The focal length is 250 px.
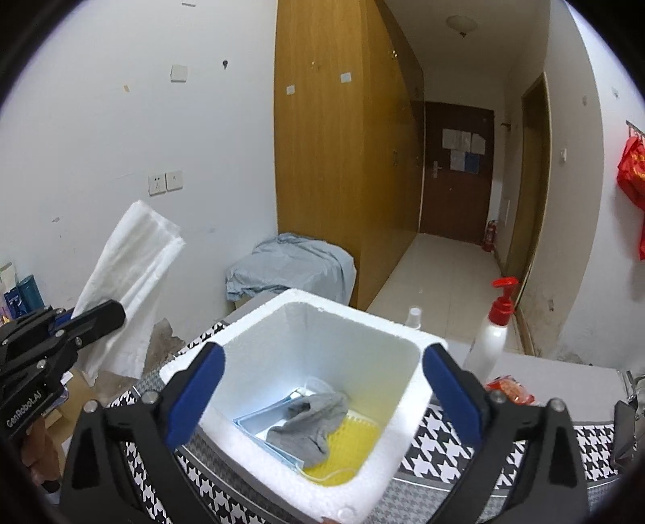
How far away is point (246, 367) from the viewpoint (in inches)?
8.59

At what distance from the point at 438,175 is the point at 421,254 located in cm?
133.0

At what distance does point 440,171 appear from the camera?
304.6cm

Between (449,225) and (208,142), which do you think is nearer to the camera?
(208,142)

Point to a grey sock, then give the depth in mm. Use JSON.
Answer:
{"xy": [311, 419], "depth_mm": 228}

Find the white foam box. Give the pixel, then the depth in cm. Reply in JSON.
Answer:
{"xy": [258, 335], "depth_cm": 22.5}

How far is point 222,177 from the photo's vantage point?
1.120 metres

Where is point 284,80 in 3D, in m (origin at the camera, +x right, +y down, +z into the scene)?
(-0.239, -1.179, 1.152)

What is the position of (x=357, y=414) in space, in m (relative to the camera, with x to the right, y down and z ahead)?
(0.042, 0.169, 0.262)

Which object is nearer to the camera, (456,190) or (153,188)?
(153,188)

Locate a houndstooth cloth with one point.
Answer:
(452,439)

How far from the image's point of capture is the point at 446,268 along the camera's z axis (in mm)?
2436

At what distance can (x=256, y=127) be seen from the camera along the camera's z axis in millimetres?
1212

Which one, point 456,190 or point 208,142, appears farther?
point 456,190

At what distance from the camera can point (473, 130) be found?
253.6 centimetres

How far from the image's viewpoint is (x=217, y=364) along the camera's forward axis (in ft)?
0.329

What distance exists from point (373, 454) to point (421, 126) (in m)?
3.580

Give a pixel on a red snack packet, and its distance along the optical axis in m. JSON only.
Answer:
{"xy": [510, 387], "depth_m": 0.265}

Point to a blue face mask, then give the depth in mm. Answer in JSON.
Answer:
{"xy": [258, 423], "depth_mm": 231}

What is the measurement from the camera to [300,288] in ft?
3.607

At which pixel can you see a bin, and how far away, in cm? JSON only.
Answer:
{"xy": [290, 270], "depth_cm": 122.5}

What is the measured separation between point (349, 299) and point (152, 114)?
149.4 cm

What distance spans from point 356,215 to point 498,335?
1.170 metres
